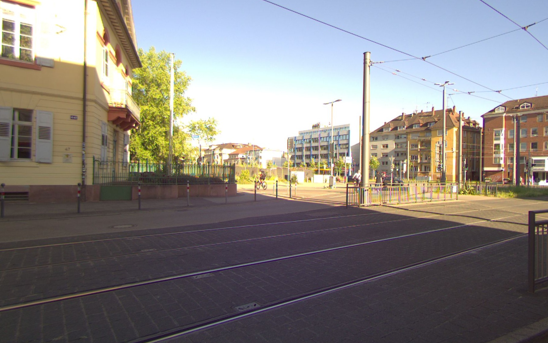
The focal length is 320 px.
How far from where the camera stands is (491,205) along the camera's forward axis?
1440 centimetres

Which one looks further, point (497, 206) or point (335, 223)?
point (497, 206)

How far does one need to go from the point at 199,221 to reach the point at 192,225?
59 centimetres

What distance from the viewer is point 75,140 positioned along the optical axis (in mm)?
13591

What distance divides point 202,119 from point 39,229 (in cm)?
5397

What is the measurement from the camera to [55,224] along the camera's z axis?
828cm

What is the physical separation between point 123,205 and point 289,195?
31.1 ft

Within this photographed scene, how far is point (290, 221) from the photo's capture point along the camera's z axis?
894 centimetres

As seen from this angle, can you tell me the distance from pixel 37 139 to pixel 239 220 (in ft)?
32.2

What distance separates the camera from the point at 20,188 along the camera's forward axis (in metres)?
12.6

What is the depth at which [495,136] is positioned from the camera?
7987 centimetres

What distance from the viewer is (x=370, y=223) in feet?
28.1

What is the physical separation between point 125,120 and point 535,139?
89.0m

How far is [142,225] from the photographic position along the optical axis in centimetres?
824

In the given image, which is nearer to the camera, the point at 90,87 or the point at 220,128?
the point at 90,87

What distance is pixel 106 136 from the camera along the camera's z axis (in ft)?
54.3

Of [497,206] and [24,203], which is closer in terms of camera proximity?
[24,203]

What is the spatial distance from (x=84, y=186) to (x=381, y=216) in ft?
40.1

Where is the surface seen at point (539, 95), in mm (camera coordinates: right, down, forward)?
(64147, -17563, 77135)

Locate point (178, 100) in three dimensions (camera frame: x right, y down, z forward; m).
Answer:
(-15.46, -10.99, 51.15)

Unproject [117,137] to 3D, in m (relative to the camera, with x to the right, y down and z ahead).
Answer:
(-9.53, -2.01, 19.27)

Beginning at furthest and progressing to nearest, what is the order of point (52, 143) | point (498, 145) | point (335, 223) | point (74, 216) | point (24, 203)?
point (498, 145) > point (52, 143) > point (24, 203) > point (74, 216) > point (335, 223)

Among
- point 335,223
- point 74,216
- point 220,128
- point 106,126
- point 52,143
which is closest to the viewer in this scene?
point 335,223
